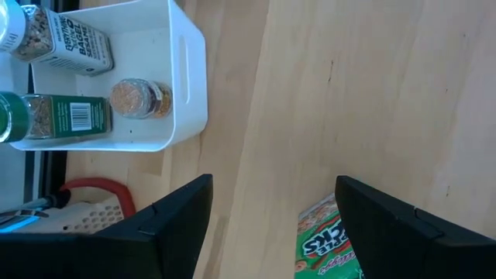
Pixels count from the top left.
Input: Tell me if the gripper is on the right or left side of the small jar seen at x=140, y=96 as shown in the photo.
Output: Right
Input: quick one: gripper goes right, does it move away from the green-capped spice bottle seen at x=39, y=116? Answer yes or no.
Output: Yes
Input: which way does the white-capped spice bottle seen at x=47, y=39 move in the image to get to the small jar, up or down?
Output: Down
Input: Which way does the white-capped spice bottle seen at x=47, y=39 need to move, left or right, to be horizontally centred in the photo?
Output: Right
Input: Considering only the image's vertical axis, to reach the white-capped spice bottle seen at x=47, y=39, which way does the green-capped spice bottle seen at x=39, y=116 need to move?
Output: Up
